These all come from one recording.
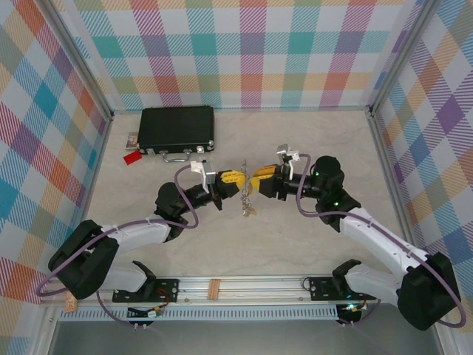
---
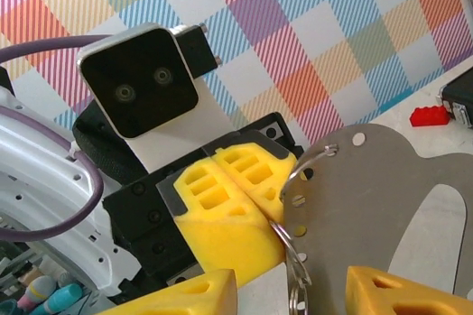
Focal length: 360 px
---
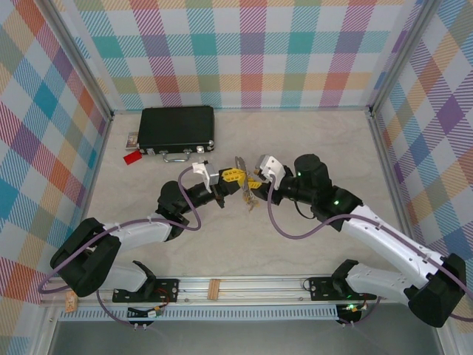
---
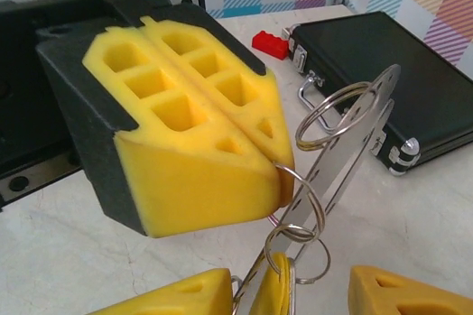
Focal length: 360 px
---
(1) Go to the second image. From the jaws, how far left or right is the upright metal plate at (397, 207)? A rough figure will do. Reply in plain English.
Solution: For the upright metal plate at (397, 207): 33 millimetres to the right.
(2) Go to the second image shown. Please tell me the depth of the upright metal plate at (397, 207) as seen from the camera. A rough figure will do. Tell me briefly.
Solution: Looks like 109 millimetres.
